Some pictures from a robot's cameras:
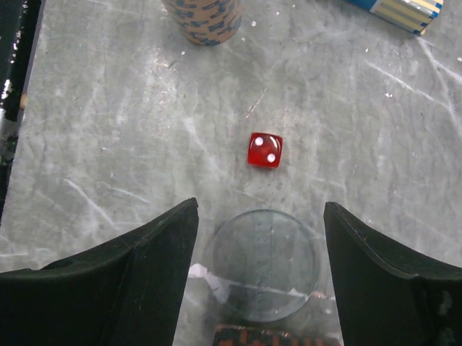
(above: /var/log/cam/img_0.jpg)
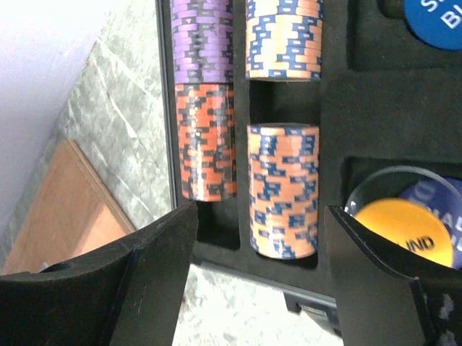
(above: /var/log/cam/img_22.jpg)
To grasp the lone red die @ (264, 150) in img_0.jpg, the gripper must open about 0.017 m.
